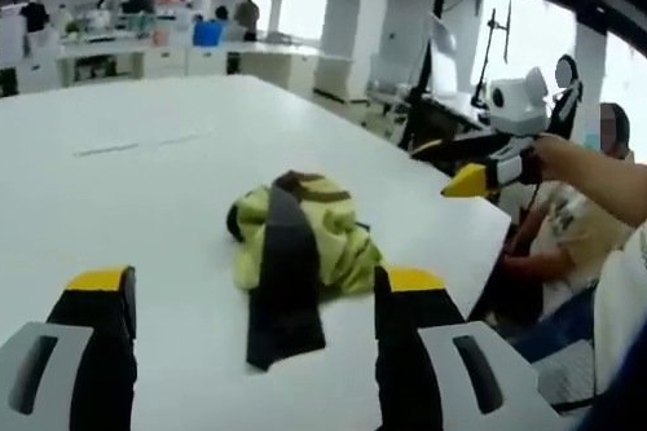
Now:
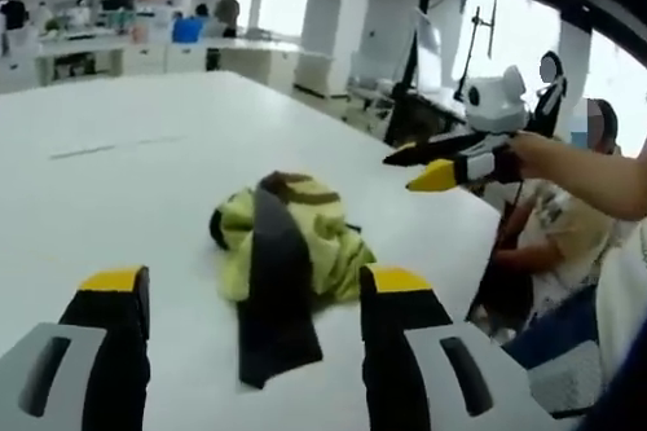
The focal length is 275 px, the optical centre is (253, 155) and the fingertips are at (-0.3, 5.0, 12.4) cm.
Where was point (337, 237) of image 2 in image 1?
[345, 233]
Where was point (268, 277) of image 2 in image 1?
[279, 268]
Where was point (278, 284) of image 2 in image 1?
[288, 274]
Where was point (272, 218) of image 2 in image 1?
[285, 214]
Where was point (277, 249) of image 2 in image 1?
[287, 241]
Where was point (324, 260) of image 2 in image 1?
[330, 253]
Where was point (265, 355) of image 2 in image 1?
[273, 340]
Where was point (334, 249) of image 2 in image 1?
[341, 243]
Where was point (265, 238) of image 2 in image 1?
[276, 232]
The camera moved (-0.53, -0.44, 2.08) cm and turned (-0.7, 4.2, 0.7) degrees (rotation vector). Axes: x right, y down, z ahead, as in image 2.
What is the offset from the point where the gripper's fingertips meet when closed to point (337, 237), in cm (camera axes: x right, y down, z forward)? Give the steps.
Match in image 1: (345, 233)
Lens distortion: too large to triangulate
Depth by eye ≈ 26.2 cm
Right of the camera ≈ 8.6 cm
Down from the camera ≈ 8.4 cm
Offset = (right, down, depth) - fingertips = (8.6, 8.4, 26.2) - (-0.3, 5.0, 12.4) = (8.9, 3.4, 13.8) cm
Would closing now pinch that exact spot? no
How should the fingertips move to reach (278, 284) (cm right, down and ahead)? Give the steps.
Match in image 1: (288, 274)
Lens distortion: too large to triangulate
Depth by eye ≈ 20.1 cm
Right of the camera ≈ 2.0 cm
Down from the camera ≈ 10.3 cm
Offset = (right, down, depth) - fingertips = (2.0, 10.3, 20.1) - (-0.3, 5.0, 12.4) = (2.3, 5.3, 7.7) cm
Would closing now pinch that exact spot? no
